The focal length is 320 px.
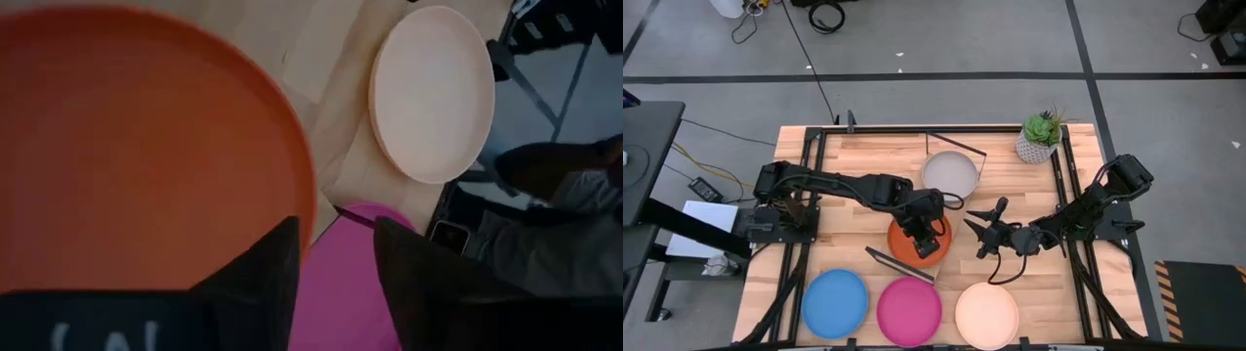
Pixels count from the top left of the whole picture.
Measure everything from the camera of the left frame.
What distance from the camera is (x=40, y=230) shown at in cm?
17.4

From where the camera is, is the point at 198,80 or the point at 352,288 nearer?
the point at 198,80

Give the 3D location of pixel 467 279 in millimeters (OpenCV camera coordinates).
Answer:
(31, 20, 63)

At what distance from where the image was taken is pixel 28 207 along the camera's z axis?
0.17m

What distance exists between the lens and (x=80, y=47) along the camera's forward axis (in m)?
0.16

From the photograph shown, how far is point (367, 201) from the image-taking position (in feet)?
1.11

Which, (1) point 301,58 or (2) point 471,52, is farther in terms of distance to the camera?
(2) point 471,52

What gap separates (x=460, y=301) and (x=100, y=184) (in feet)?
0.66

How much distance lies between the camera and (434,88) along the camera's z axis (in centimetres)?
36.8

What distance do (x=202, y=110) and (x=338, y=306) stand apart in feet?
0.81

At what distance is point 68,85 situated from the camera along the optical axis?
0.17 meters

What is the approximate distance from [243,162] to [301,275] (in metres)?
0.15

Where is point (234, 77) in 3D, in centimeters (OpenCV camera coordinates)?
(-4.9, -6.2, 19.3)

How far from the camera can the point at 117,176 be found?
189 millimetres

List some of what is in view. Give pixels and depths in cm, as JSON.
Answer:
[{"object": "orange plate", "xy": [137, 146], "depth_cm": 19.2}]

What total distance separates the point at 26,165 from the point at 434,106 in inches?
14.44

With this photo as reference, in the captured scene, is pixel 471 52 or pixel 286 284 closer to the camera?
pixel 286 284

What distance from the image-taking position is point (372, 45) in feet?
1.06
